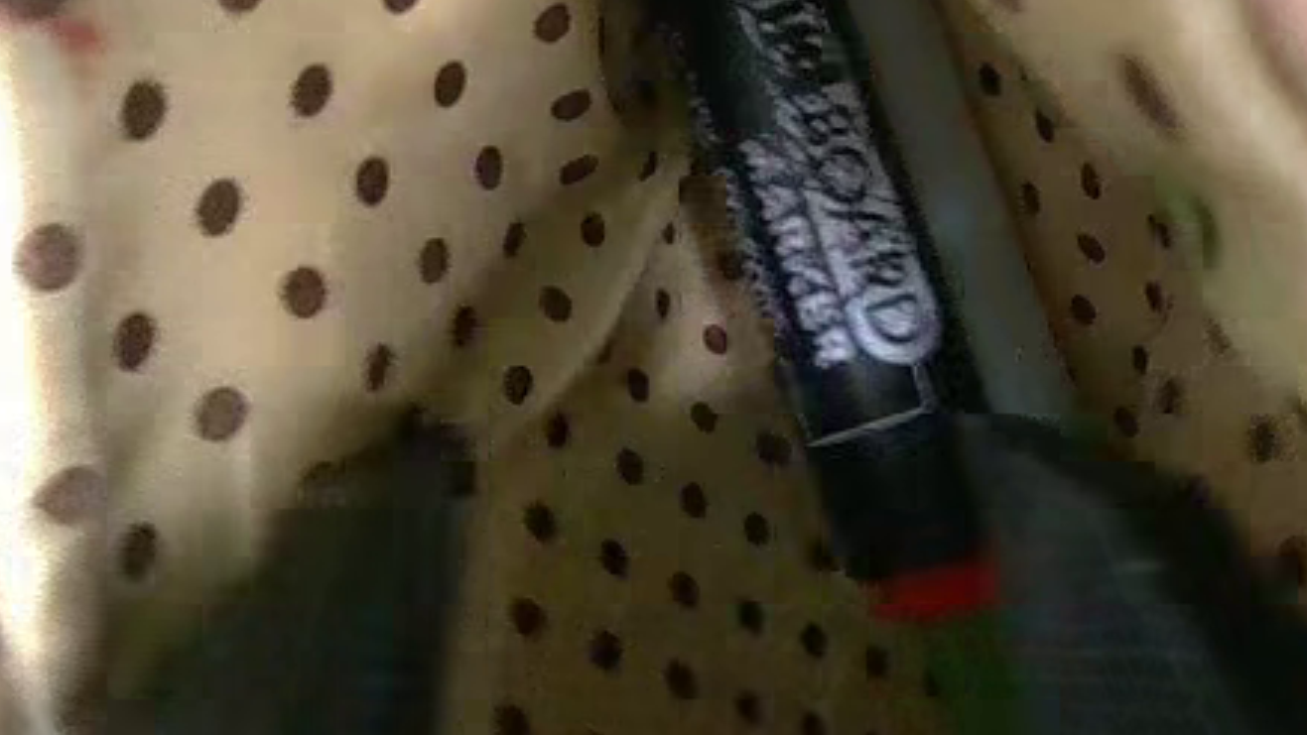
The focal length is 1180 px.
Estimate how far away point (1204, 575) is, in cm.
7.1
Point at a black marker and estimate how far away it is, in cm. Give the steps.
Pixel: (841, 263)
Edge pixels: (717, 172), (884, 116)
Apparent span = √((884 − 717)² + (172 − 116)²) = 176 px
Actual span ≈ 1.7 cm
Depth = focal length × actual span / apparent span = 1180 × 1.7 / 176 = 11.4 cm
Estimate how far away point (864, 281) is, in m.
0.112
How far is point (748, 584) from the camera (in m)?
0.131
